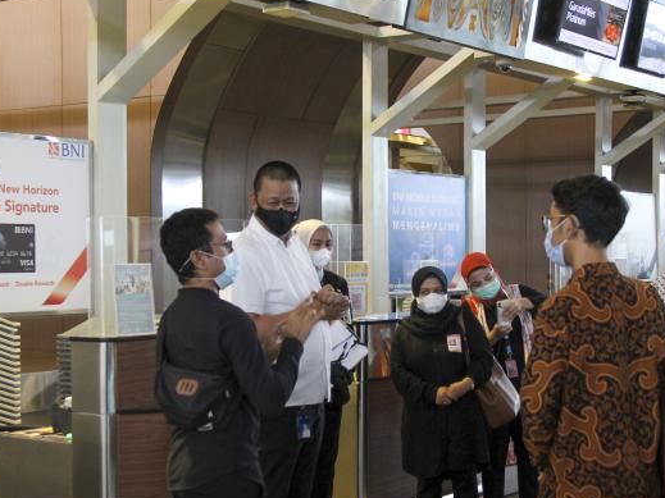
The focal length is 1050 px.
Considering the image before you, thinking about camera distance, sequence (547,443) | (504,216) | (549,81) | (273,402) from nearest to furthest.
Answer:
(547,443) < (273,402) < (549,81) < (504,216)

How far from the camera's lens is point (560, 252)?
2.84 metres

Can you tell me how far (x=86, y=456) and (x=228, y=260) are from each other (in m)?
1.36

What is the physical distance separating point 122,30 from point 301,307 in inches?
114

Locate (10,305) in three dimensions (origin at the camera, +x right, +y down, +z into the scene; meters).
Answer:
(-1.68, 0.29, 5.56)

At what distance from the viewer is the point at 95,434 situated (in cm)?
423

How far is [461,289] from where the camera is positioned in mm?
6678

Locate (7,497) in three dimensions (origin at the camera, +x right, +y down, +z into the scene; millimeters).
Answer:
(-1416, 1084, 4636)

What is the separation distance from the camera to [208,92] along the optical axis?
29.9 feet

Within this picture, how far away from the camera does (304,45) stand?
30.0 feet

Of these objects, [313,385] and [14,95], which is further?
[14,95]

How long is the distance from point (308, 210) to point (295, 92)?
1.19 metres

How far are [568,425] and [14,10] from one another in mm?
8844

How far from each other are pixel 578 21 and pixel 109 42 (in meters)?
3.54

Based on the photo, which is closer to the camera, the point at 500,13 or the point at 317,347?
the point at 317,347

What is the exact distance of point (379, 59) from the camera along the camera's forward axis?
7048 mm

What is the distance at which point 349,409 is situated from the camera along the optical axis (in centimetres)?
565

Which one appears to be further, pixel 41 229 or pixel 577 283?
pixel 41 229

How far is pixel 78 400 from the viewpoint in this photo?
4269mm

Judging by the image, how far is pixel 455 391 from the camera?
16.4 ft

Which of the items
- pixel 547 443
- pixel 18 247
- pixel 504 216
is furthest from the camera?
pixel 504 216

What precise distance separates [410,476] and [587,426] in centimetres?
350

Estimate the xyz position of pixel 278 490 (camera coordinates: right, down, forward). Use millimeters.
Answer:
(-197, 889, 3851)
